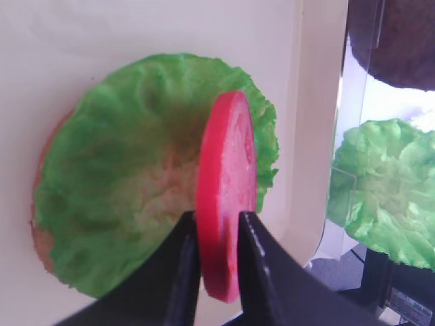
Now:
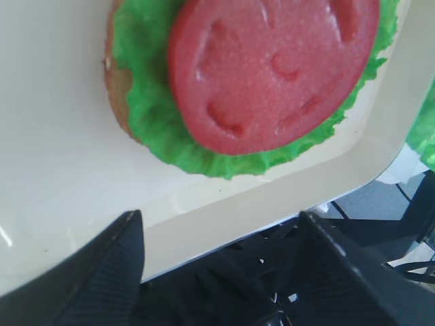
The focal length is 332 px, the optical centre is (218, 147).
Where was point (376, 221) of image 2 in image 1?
[339, 293]
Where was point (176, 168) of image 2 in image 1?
hidden
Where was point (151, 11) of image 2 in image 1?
[64, 184]
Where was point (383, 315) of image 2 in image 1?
on the gripper
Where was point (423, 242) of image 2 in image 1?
[386, 307]
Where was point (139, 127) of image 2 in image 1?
[66, 273]
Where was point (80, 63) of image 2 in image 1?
[11, 225]
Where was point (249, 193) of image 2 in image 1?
hidden
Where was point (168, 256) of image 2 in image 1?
out of view
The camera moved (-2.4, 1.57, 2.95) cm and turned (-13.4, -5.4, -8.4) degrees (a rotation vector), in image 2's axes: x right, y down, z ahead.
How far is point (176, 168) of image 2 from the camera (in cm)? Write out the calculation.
Match in image 1: hidden, so can't triangulate
Estimated depth ~ 16.5 cm
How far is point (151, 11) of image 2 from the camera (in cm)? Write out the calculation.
Match in image 1: (64, 184)
Lens distortion: small
Corrected for the turn = (64, 184) rotated by (13.4, 5.4, 8.4) degrees = (101, 86)
Shift in y = 86 - 11 = 75 px
Pixels from centre = 86 - 147 = -61 px
Depth = (focal length * move down - pixels from centre * move ahead) / shift = (332 * 1.57 - (-61) * 2.95) / 75 = (521.24 - (-179.95)) / 75 = 701.19 / 75 = 9.3 cm
